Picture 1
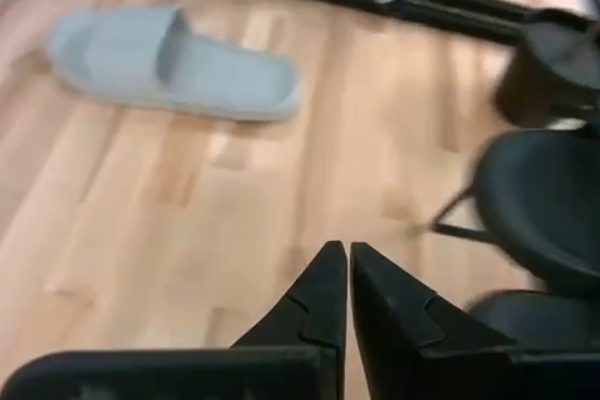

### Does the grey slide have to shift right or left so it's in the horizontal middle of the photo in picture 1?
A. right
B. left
A

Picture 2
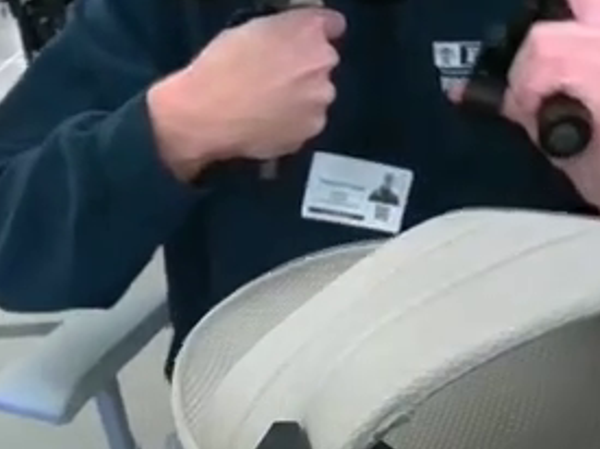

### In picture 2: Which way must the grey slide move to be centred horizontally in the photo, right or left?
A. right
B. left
B

